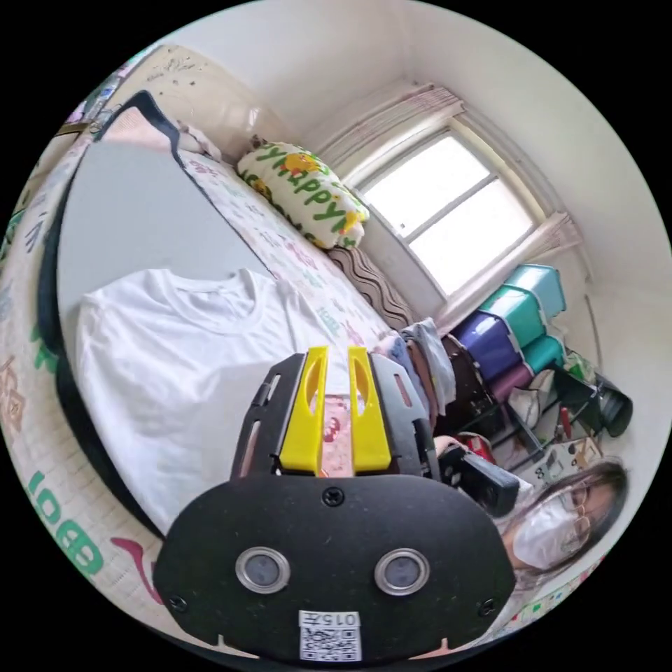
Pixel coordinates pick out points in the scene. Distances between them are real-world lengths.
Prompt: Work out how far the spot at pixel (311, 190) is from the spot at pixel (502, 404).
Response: Roughly 2068 mm.

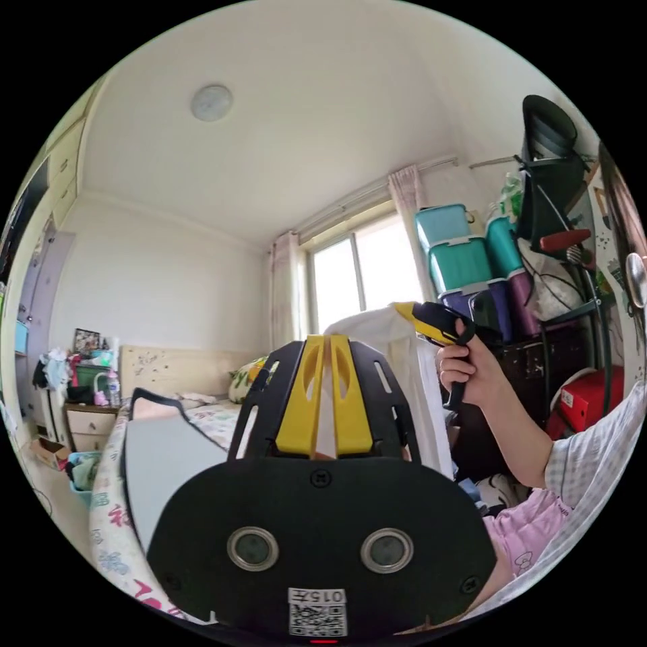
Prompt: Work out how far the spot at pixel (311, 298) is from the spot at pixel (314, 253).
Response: Roughly 756 mm.

